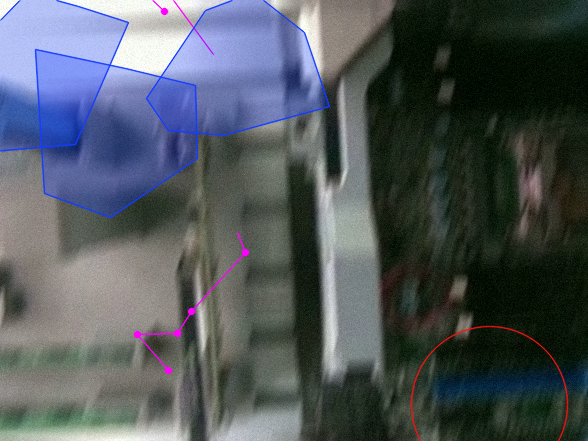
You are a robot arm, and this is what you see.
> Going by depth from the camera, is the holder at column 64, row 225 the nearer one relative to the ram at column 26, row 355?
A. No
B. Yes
B
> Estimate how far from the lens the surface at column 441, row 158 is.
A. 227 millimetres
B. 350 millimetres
B
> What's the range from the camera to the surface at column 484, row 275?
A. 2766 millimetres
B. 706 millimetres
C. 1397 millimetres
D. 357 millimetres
D
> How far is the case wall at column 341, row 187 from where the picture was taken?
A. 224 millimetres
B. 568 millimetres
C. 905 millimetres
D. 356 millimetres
A
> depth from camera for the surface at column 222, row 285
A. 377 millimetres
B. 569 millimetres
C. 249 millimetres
A
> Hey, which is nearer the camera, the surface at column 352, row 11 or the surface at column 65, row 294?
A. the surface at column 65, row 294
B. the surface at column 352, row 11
B
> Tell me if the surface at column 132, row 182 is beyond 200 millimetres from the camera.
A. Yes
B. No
A
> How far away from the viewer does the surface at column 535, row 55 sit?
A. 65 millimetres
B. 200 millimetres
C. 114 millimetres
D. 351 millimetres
D
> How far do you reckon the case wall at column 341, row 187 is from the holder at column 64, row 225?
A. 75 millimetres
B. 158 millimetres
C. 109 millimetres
C
